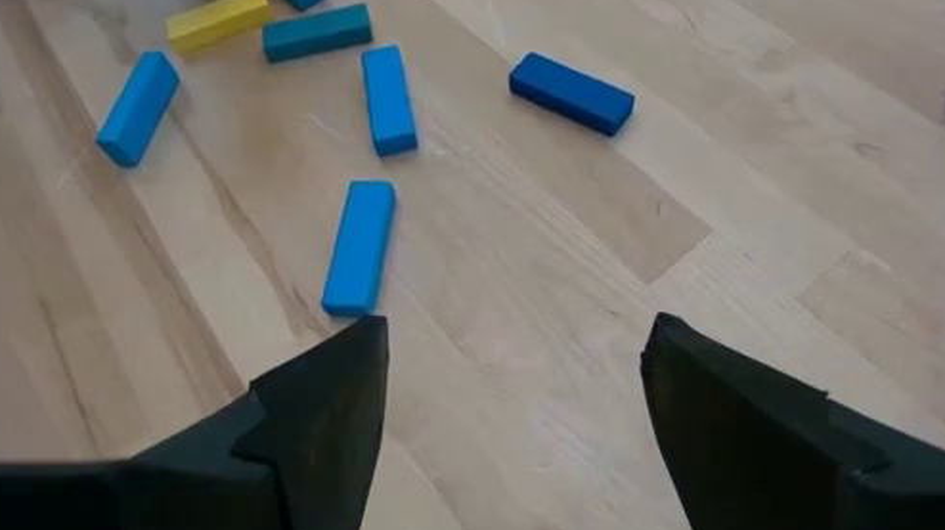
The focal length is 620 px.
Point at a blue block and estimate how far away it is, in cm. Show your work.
Position in the image: (590, 102)
Edge pixels: (515, 69), (627, 118)
Apparent size = sqrt((627 - 515)**2 + (118 - 69)**2) = 122 px
Actual size ~ 7.4 cm
Depth = focal length * actual size / apparent size = 620 * 7.4 / 122 = 37.6 cm
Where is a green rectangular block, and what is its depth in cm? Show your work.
Position in the image: (331, 29)
Edge pixels: (265, 44), (369, 21)
Apparent size = sqrt((369 - 265)**2 + (44 - 21)**2) = 107 px
Actual size ~ 7.2 cm
Depth = focal length * actual size / apparent size = 620 * 7.2 / 107 = 41.7 cm
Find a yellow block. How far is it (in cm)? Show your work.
Position in the image: (238, 14)
Edge pixels: (169, 38), (267, 1)
Apparent size = sqrt((267 - 169)**2 + (38 - 1)**2) = 105 px
Actual size ~ 7.2 cm
Depth = focal length * actual size / apparent size = 620 * 7.2 / 105 = 42.5 cm
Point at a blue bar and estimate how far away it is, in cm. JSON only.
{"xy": [144, 100], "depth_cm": 39.0}
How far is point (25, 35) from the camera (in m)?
0.47
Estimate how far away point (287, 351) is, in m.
0.32
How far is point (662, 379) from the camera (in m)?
0.10
